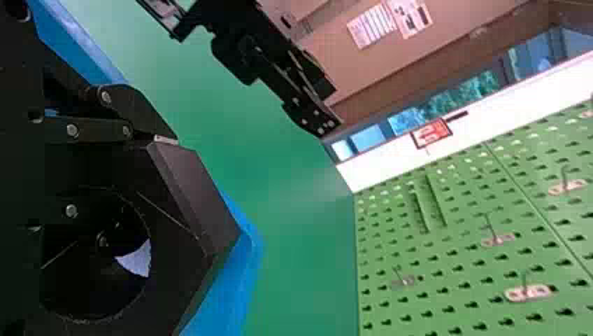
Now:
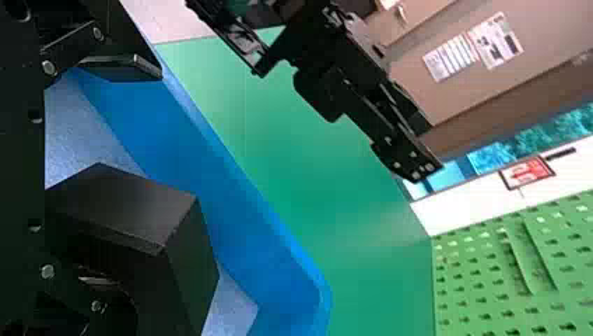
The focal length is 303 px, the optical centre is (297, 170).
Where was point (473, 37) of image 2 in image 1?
[391, 6]
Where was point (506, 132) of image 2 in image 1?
[421, 97]
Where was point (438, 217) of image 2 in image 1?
[361, 175]
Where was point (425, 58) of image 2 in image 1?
[349, 25]
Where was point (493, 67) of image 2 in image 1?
[408, 37]
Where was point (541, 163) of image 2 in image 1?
[443, 124]
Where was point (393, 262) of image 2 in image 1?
[320, 216]
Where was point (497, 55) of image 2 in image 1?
[411, 25]
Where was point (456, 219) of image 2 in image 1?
[374, 175]
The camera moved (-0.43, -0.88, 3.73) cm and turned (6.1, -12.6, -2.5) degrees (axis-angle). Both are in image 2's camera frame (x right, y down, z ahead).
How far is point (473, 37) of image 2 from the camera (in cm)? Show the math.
In image 1: (391, 6)
Lens distortion: small
With the camera's turn undone = (391, 6) rotated by (-6.1, 12.6, 2.5) degrees = (470, 38)
Shift in x = 470 - 473 = -3 px, too small to triangulate
Depth ≈ 204.8 cm
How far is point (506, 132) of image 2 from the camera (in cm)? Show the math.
In image 1: (421, 97)
Lens distortion: small
With the camera's turn undone = (421, 97) rotated by (-6.1, 12.6, 2.5) degrees = (507, 131)
Shift in x = 507 - 506 = 1 px, too small to triangulate
Depth ≈ 224.6 cm
